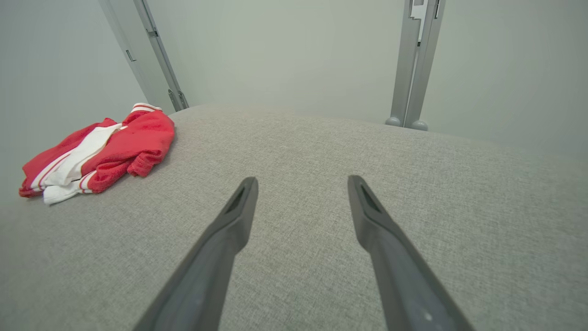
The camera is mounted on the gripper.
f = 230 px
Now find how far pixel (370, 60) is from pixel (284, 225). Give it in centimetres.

52.4

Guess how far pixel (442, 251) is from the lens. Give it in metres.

0.154

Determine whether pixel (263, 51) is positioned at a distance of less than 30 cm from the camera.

no

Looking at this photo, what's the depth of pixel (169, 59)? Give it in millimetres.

995

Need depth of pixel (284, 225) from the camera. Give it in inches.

7.4

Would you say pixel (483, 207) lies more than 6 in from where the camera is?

yes

